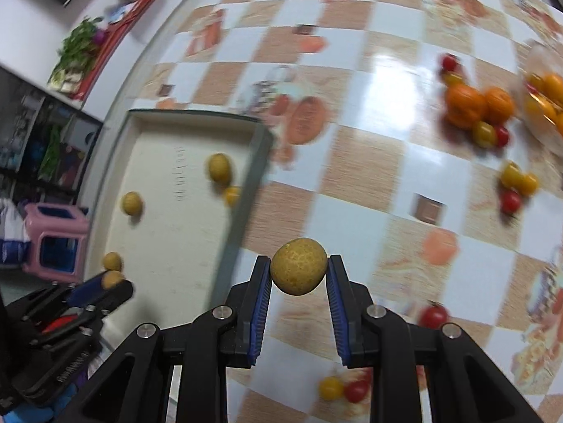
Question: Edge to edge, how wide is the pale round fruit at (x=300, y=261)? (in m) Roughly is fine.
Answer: Somewhere near 0.03 meters.

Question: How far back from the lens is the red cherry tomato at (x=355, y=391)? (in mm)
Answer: Depth: 157 millimeters.

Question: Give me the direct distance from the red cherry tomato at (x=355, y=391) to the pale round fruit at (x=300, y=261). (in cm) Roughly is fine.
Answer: Straight line: 14 centimeters.

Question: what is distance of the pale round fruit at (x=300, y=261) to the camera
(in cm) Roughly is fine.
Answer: Around 11 centimeters.

